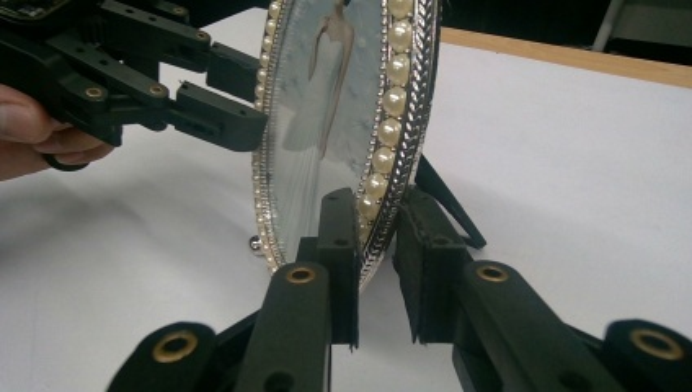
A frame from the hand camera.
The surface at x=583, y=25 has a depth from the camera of 1350 millimetres.
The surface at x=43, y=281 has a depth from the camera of 212 millimetres.
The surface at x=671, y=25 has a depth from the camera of 1255 millimetres.
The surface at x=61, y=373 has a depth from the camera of 172 millimetres.
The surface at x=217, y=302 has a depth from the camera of 193 millimetres.
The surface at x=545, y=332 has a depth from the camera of 54 millimetres.
